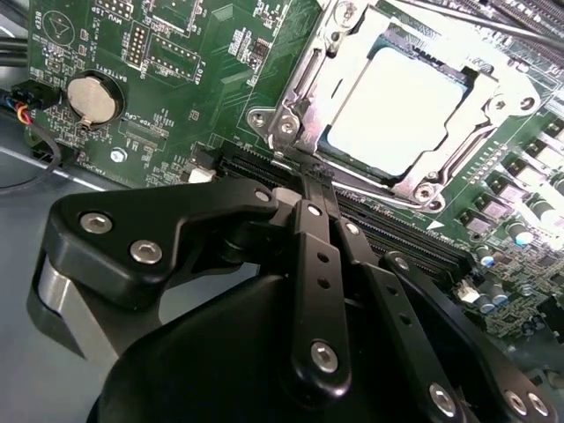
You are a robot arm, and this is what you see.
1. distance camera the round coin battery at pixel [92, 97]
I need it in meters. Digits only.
0.144
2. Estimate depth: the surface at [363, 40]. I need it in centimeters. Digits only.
12.3
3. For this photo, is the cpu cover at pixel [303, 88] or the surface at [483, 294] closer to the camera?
cpu cover at pixel [303, 88]
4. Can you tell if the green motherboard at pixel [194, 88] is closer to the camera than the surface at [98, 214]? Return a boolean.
false
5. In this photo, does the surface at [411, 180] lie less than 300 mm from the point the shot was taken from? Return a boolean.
true
